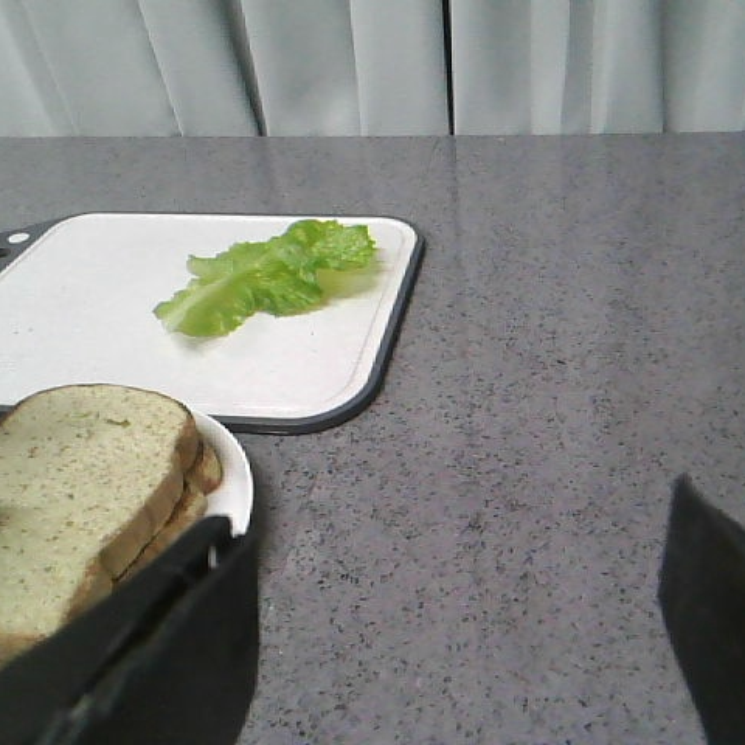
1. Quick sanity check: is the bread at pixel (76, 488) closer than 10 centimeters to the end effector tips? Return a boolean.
False
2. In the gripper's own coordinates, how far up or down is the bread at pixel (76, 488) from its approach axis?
The gripper's vertical error to the bread at pixel (76, 488), expressed in its own frame, is 10.4 centimeters down.
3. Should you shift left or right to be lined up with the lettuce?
To reach the lettuce, the hand has to go left.
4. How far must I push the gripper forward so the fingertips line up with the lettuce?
The approach-axis offset between the TCP and the lettuce is 40.2 centimeters.
